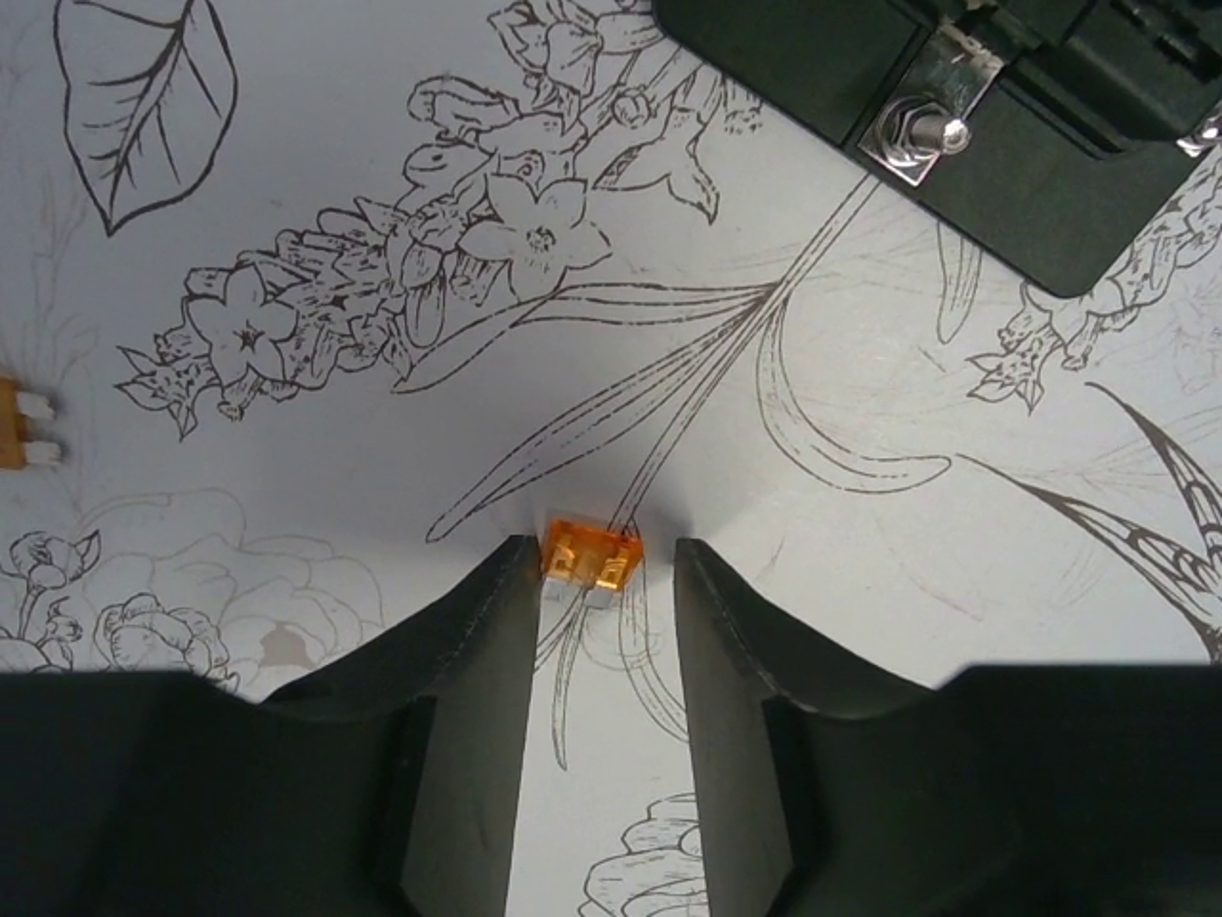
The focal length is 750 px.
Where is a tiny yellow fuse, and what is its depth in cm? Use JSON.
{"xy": [583, 554], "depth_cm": 15.2}
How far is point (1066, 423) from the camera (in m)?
0.14
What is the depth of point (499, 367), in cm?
13.4
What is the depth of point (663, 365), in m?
0.14
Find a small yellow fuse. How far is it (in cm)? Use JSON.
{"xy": [20, 405], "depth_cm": 13.5}
